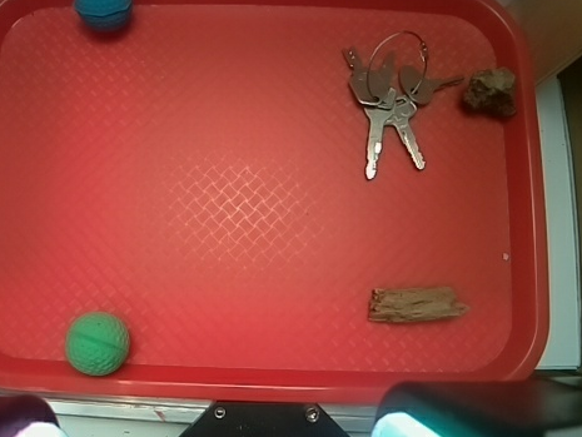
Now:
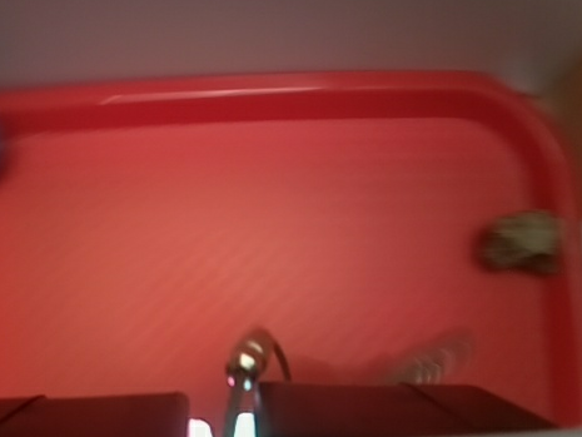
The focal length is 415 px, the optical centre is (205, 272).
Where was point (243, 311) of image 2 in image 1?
[296, 127]
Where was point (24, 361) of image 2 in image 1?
[139, 152]
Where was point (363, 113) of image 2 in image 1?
[386, 5]
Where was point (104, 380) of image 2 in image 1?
[196, 167]
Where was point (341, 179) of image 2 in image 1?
[368, 47]
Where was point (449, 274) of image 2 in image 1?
[441, 115]
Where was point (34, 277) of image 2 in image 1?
[150, 97]
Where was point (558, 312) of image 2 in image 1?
[516, 140]
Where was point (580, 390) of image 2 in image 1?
[530, 188]
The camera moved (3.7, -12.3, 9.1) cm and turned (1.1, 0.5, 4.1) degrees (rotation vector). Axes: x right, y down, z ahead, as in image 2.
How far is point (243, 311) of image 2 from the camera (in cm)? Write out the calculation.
In image 1: (296, 127)
Lens distortion: small
Corrected for the turn = (296, 127) rotated by (-1.1, -0.5, -4.1) degrees = (281, 130)
Parallax in y = 130 - 311 = -181 px
Pixels from centre = 130 - 272 = -142 px
Depth = (focal length * move down - pixels from centre * move ahead) / parallax = (415 * (-12.3) - (-142) * 9.1) / (-181) = (-5104.5 - (-1292.2)) / (-181) = -3812.3 / (-181) = 21.1 cm
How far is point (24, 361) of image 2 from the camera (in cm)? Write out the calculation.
In image 1: (139, 152)
Lens distortion: small
Corrected for the turn = (139, 152) rotated by (-1.1, -0.5, -4.1) degrees = (128, 166)
Parallax in y = 166 - 361 = -195 px
Pixels from centre = 166 - 272 = -106 px
Depth = (focal length * move down - pixels from centre * move ahead) / parallax = (415 * (-12.3) - (-106) * 9.1) / (-195) = (-5104.5 - (-964.6)) / (-195) = -4139.9 / (-195) = 21.2 cm
